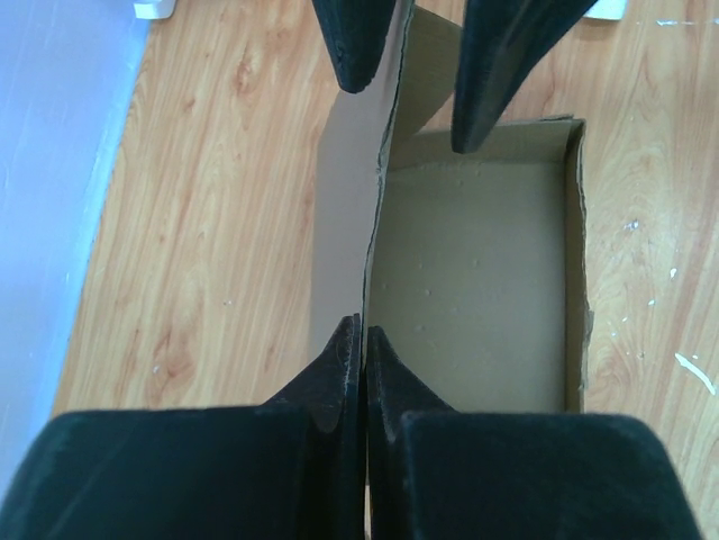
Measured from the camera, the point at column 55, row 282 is 0.496 meters away.
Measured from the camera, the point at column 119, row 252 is 0.491 meters away.
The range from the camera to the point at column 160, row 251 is 0.473 meters.
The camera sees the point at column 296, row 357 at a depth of 0.408 meters.
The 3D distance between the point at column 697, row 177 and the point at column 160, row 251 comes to 0.492 meters.
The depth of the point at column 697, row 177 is 0.316 meters.
